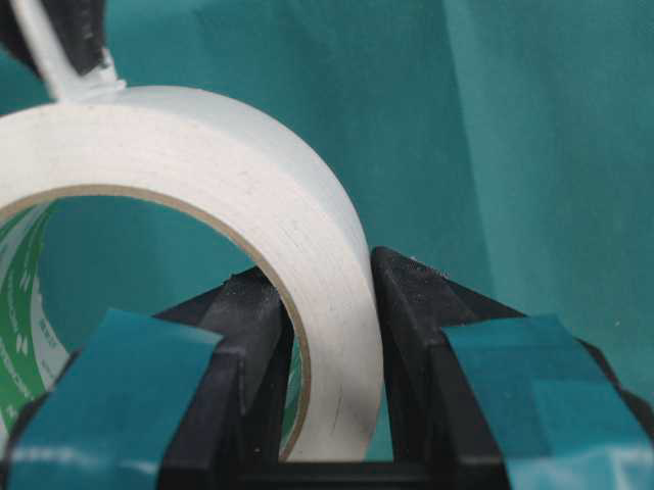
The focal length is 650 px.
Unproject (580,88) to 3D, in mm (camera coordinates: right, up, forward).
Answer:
(121, 69, 294)

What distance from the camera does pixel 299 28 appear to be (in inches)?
11.47

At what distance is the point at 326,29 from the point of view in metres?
0.292

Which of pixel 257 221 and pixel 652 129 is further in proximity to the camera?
pixel 652 129

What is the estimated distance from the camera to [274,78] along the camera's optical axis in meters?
0.299

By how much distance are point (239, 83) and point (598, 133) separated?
0.544ft

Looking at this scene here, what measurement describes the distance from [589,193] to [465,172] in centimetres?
5.8

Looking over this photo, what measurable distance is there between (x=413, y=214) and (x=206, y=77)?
114 millimetres

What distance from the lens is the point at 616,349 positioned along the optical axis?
0.311 m

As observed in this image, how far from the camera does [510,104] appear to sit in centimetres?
29.6

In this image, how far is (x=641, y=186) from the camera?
11.78 inches

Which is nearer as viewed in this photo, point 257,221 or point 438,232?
point 257,221

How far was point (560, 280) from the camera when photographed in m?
0.306

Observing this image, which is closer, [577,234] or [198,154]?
[198,154]

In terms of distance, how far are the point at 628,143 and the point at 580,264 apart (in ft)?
0.196

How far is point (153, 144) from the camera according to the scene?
11.2 centimetres

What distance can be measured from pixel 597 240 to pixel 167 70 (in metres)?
0.213

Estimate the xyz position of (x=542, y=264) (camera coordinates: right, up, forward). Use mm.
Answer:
(107, -11, 305)

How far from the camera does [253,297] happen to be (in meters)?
0.115

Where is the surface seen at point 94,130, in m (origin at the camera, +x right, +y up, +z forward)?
(-0.037, 0.019, 0.111)

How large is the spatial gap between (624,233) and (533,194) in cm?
4.7
